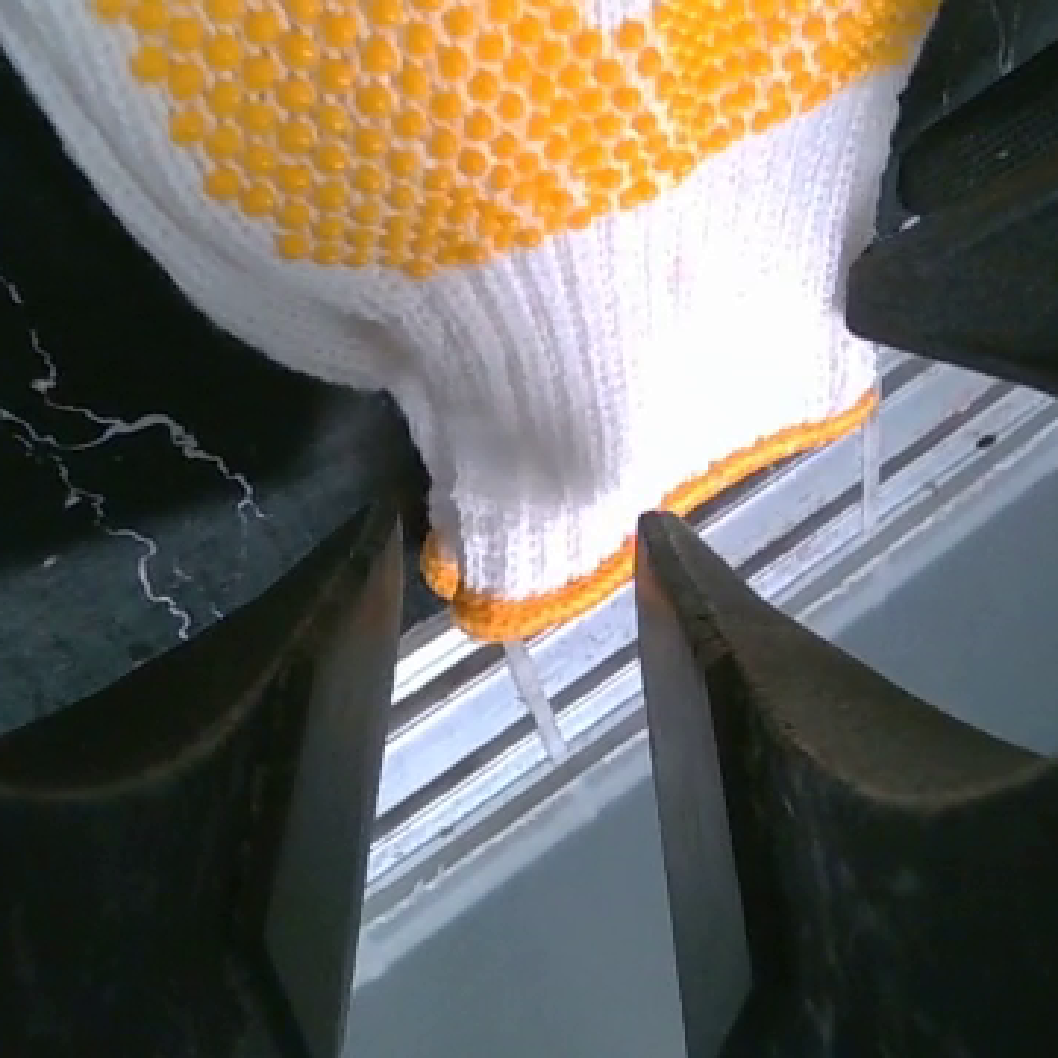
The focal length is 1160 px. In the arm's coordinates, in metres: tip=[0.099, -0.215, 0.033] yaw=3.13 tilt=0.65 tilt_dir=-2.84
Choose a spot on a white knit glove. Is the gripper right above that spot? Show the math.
White knit glove: pixel (468, 10)
Where the gripper would land: (502, 518)
Error right in the picture: about -0.003 m
Error up in the picture: about 0.068 m
Picture right, in the arm's axes = (cos(yaw), sin(yaw)) = (cos(3.13), sin(3.13)) = (-1.000, 0.012)
Picture up, in the arm's axes = (-sin(yaw), cos(yaw)) = (-0.012, -1.000)
Move = error right * picture right + error up * picture up = -0.003 * (-1.000, 0.012) + 0.068 * (-0.012, -1.000) = (0.002, -0.068) m
Goal = tip + move = (0.099, -0.215) + (0.002, -0.068) = (0.101, -0.283) m
Distance to move = sqrt(0.002^2 + (-0.068)^2) = 0.068 m
Lined up (within 0.02 m)? 0.068 >= 0.02, so no
